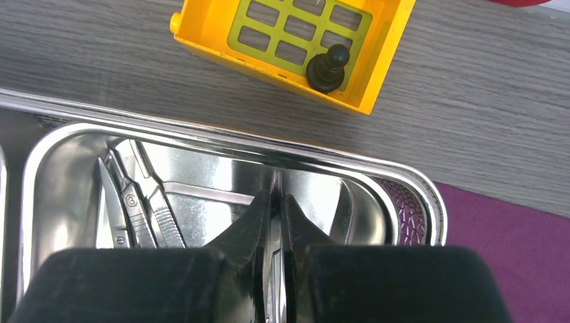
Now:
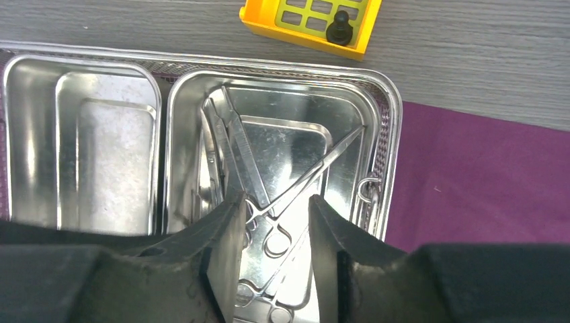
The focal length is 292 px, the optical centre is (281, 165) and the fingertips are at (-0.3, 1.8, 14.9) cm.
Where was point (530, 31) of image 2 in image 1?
[553, 100]
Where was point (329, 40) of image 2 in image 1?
[312, 81]
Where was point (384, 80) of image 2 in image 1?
[422, 181]
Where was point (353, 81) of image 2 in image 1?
[367, 172]
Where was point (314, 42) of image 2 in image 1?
[292, 86]
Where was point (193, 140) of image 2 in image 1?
[85, 206]
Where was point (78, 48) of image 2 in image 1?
out of view
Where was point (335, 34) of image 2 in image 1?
[321, 75]
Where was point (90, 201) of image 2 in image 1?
out of view
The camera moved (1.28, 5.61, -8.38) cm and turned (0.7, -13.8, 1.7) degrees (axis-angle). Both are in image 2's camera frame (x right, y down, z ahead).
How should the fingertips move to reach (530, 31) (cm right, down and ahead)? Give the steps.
Same point in image 1: (553, 100)
Lens distortion: small
With the camera's turn undone = (553, 100) rotated by (-0.7, 13.8, -1.7) degrees = (722, 71)
Shift in x = 722 - 530 = 192 px
Pixels from centre = 722 - 281 = 441 px
Depth = (focal length × move right - pixels from centre × move ahead) / shift = (292 × 1.28 - 441 × (-8.38)) / 192 = (373.76 - (-3695.58)) / 192 = 4069.34 / 192 = 21.2 cm
Right of the camera ≈ 18.4 cm
Down from the camera ≈ -9.8 cm
Offset = (right, down, depth) - fingertips = (18.4, -9.8, 21.2) - (-0.3, 1.8, 14.9) = (18.7, -11.6, 6.3) cm
Between the fingers? no
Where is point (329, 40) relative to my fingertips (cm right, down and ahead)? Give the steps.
Same point in image 1: (312, 81)
Lens distortion: small
With the camera's turn undone = (312, 81) rotated by (-0.7, 13.8, -1.7) degrees = (384, 78)
Shift in x = 384 - 329 = 55 px
Pixels from centre = 384 - 281 = 103 px
Depth = (focal length × move right - pixels from centre × move ahead) / shift = (292 × 1.28 - 103 × (-8.38)) / 55 = (373.76 - (-863.14)) / 55 = 1236.9 / 55 = 22.5 cm
Right of the camera = (x - centre x) × depth / focal length = (329 - 281) × 22.5 / 292 = 3.7 cm
Down from the camera = (y - centre y) × depth / focal length = (40 - 165) × 22.5 / 292 = -9.6 cm
Offset = (right, down, depth) - fingertips = (3.7, -9.6, 22.5) - (-0.3, 1.8, 14.9) = (4.0, -11.4, 7.6) cm
Between the fingers? no
